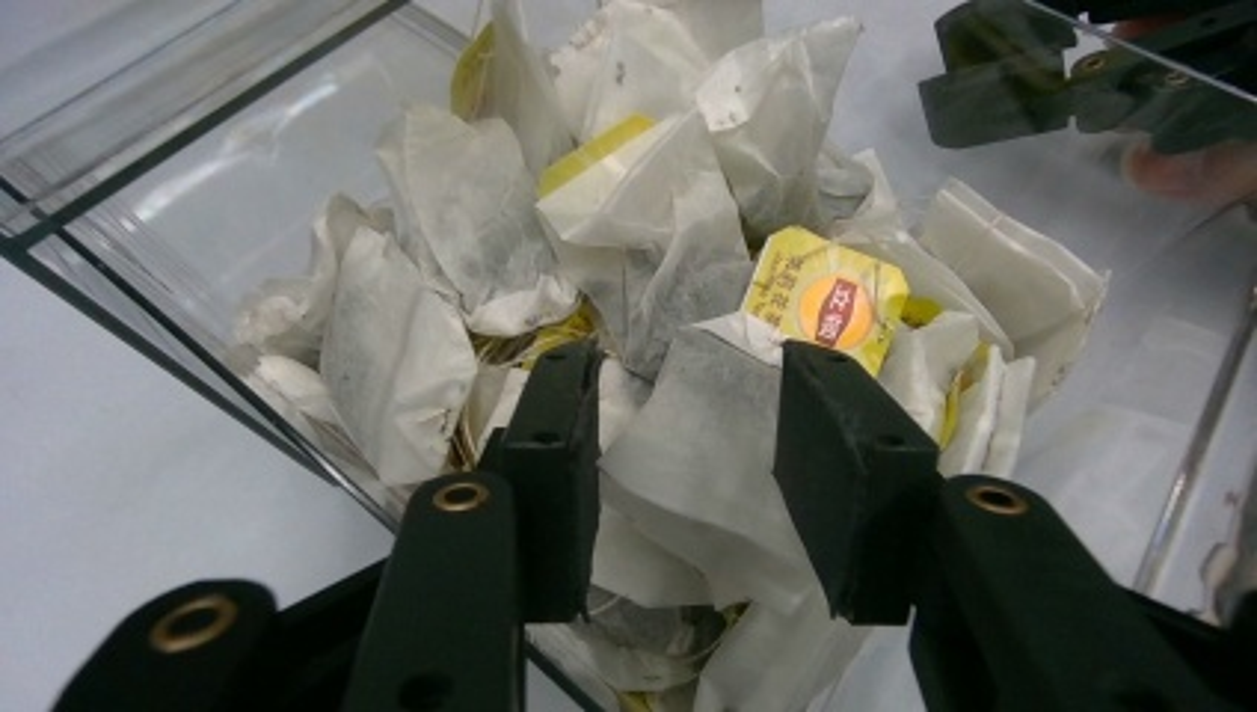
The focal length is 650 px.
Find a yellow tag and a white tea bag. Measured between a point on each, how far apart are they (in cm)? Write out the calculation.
Yellow tag: at (825, 292), depth ≈ 13.8 cm
White tea bag: at (472, 241), depth ≈ 13.9 cm
Offset in the image plane ≈ 7.7 cm
Depth offset = 13.9 - 13.8 = 0.1 cm
Total distance = √(offset in the image plane² + depth offset²) = √(7.7² + 0.1²) = 7.7 cm
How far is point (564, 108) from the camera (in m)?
0.15
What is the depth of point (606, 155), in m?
0.14
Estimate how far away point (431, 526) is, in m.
0.06
